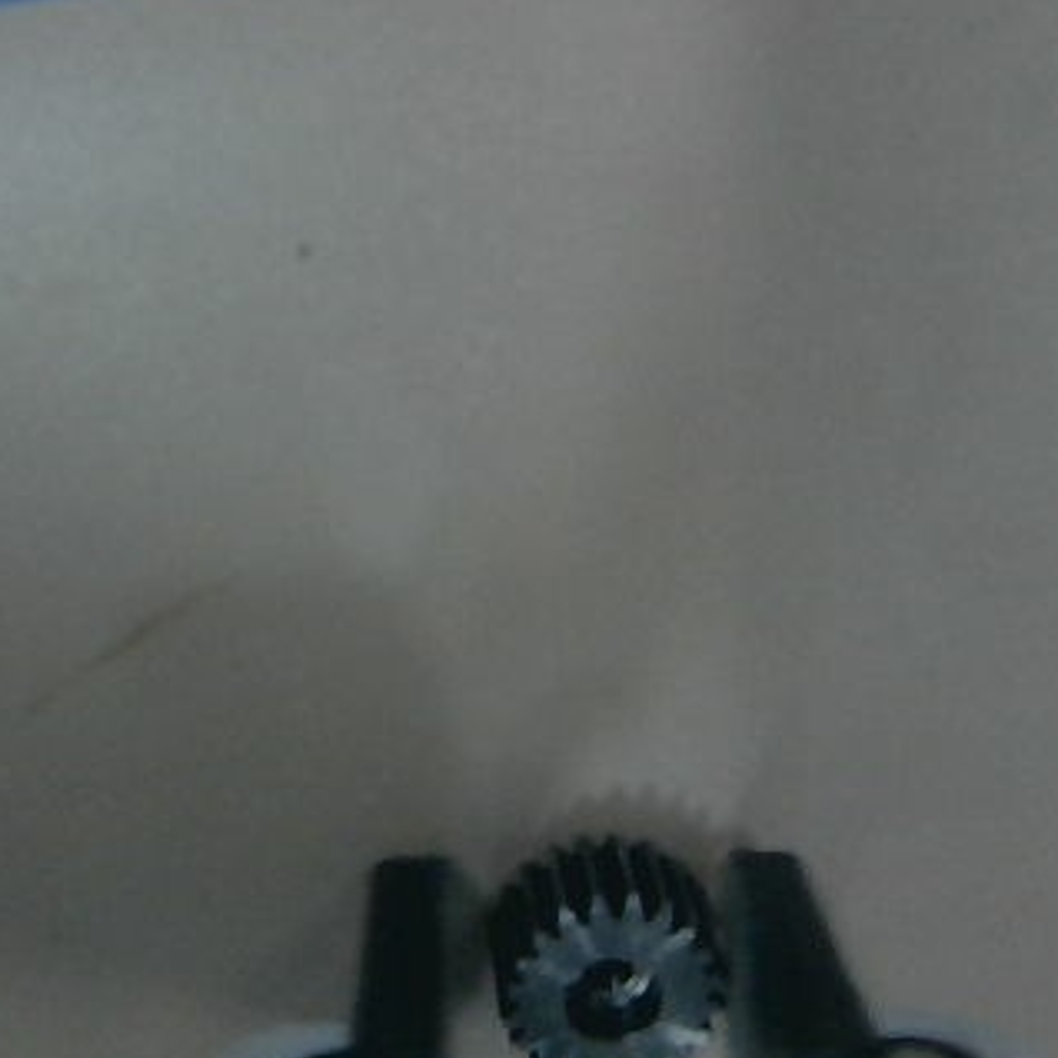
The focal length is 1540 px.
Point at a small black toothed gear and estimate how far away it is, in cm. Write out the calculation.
Pixel: (607, 953)
Edges: (498, 978), (715, 944)
Size in pixels = sqrt((715 - 498)**2 + (978 - 944)**2) = 220 px
Actual size ~ 2.2 cm
Distance = focal length * actual size / size in pixels = 1540 * 2.2 / 220 = 15.4 cm
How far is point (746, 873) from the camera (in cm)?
15.1
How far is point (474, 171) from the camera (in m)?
0.136
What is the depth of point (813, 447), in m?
0.145
